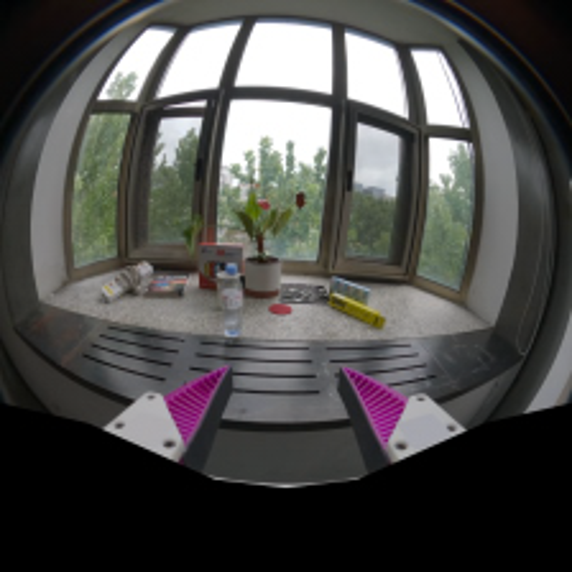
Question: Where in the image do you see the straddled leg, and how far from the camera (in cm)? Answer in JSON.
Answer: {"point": null, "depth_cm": null}

Question: depth of the windowsill ledge at x=307, y=323
In cm, please. Answer in JSON.
Answer: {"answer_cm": 78.9}

Question: Camera-to-spot at x=453, y=254 range? In cm, please. Answer in JSON.
Answer: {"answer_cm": 112.1}

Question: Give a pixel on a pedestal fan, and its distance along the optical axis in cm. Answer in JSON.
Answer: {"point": null, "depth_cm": null}

Question: What's the depth to the spot at x=208, y=187? In cm, please. Answer in JSON.
Answer: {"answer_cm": 109.5}

